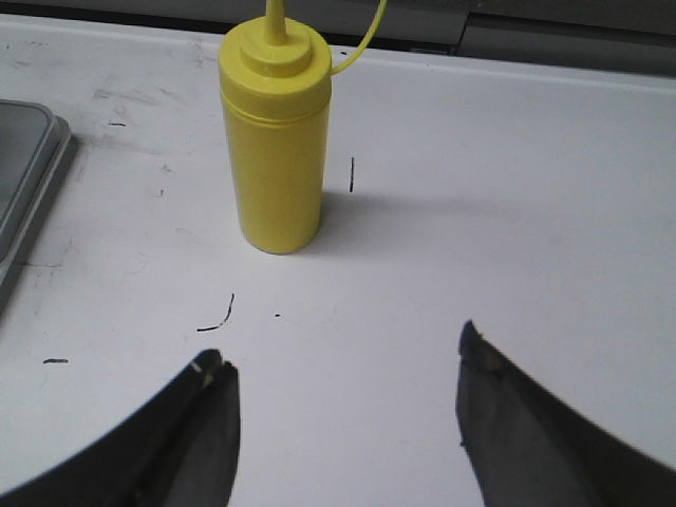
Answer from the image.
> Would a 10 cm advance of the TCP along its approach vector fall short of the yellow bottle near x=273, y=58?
Yes.
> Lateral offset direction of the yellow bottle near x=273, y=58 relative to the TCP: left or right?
My answer: left.
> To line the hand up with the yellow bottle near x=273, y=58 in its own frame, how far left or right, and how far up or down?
It's 3.6 cm to the left and 6.5 cm up.
